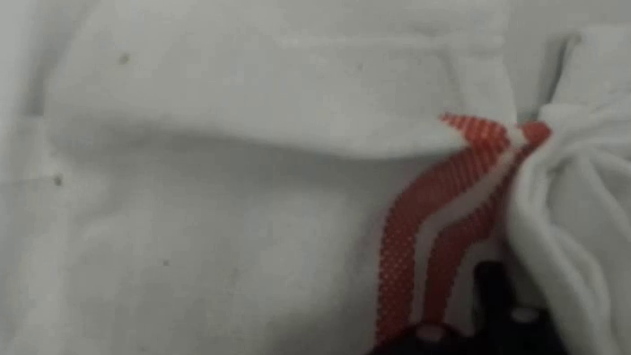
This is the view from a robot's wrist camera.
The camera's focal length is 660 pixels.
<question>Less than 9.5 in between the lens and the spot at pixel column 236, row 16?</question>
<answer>yes</answer>
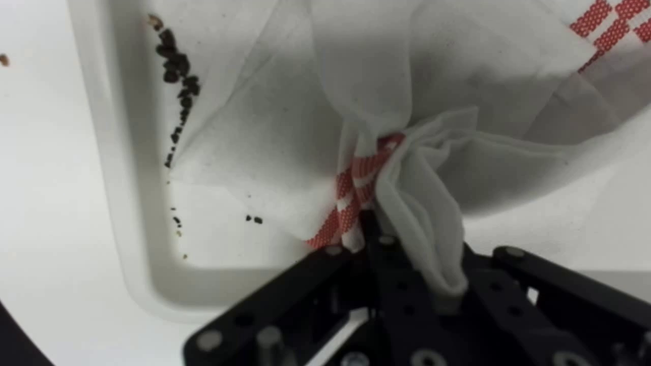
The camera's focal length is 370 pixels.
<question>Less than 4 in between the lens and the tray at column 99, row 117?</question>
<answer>no</answer>
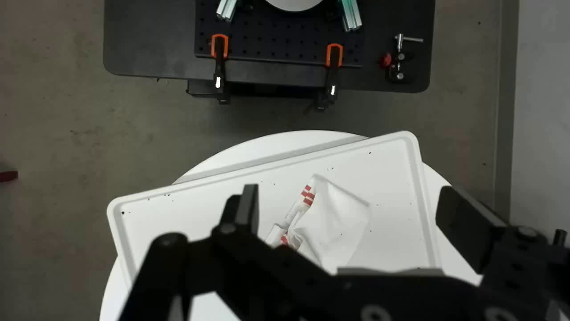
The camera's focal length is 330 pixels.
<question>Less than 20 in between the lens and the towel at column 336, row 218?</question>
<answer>no</answer>
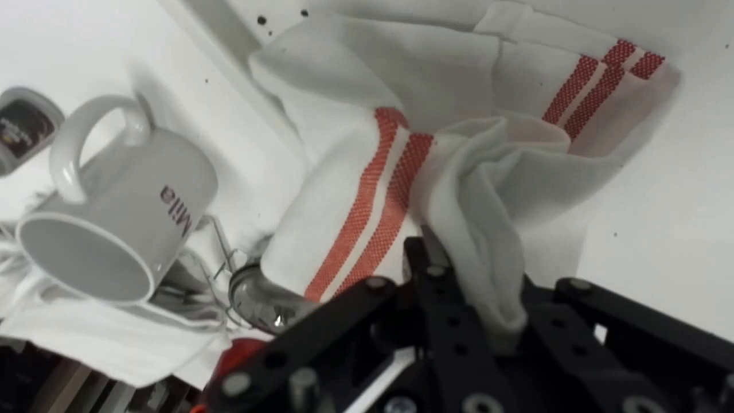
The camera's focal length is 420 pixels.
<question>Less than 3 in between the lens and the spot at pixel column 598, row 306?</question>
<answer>no</answer>
